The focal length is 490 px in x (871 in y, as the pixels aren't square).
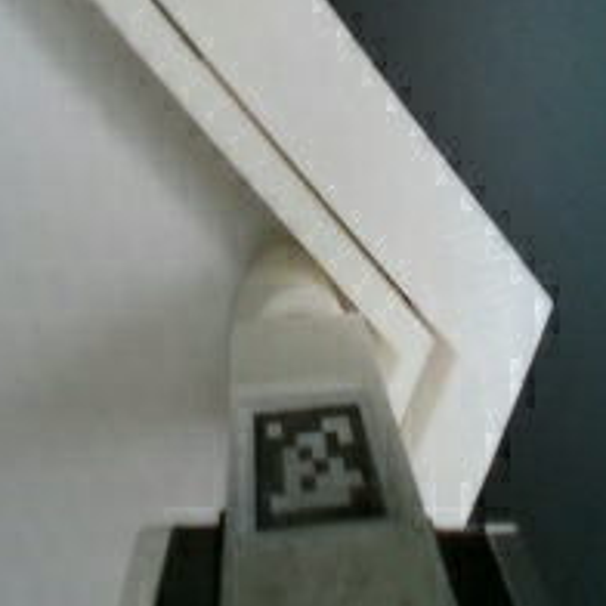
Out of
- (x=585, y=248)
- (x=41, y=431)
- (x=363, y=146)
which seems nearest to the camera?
(x=363, y=146)

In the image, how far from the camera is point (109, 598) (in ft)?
0.484

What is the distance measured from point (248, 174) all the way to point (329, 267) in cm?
2.3

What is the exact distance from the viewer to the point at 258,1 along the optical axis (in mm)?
102

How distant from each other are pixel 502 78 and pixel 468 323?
0.161 feet

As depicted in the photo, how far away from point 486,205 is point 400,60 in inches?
1.51

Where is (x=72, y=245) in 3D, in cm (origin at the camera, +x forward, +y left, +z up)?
(13.0, 6.2, 0.9)

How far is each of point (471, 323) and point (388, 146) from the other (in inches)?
1.37

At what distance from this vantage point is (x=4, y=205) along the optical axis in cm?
12.5

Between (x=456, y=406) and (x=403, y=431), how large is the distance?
14mm

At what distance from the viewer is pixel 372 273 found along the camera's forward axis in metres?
0.119

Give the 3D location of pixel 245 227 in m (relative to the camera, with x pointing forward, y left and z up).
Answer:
(0.137, 0.016, 0.012)

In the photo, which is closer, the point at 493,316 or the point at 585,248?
the point at 493,316

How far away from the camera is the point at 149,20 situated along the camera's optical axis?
101 mm

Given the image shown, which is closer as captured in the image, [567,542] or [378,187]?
[378,187]

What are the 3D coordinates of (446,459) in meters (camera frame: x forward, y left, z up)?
(0.130, -0.038, -0.023)

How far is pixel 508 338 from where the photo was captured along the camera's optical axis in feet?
0.419

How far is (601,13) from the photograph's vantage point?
5.88 inches

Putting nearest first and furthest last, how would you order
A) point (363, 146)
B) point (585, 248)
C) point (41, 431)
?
point (363, 146) → point (41, 431) → point (585, 248)

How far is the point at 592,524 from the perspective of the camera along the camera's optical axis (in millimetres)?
180

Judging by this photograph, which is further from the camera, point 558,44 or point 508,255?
point 558,44

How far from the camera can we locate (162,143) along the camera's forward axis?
0.426 ft

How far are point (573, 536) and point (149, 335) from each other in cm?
15.3
